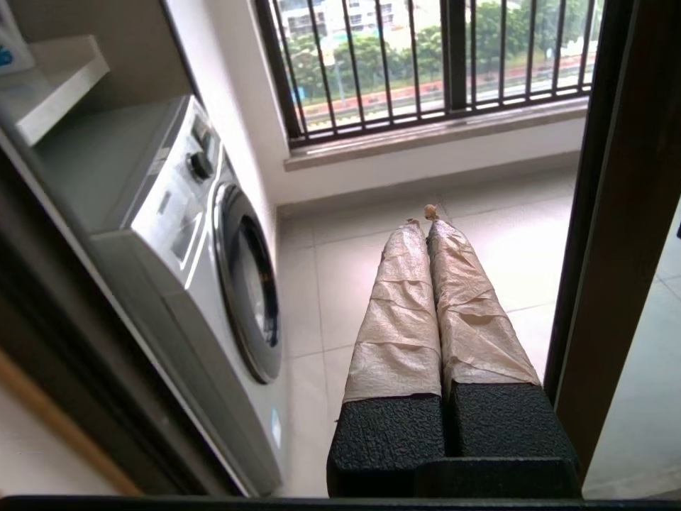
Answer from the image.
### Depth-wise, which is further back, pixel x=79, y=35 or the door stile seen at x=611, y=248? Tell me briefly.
Pixel x=79, y=35 is the farther one.

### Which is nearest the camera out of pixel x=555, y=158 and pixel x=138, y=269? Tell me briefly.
Pixel x=138, y=269 is closer to the camera.

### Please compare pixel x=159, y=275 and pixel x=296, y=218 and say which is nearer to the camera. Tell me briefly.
Pixel x=159, y=275 is closer to the camera.

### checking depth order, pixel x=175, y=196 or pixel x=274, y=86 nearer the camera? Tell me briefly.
Pixel x=175, y=196, I think.

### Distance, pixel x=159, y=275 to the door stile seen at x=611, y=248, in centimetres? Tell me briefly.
~63.5 cm

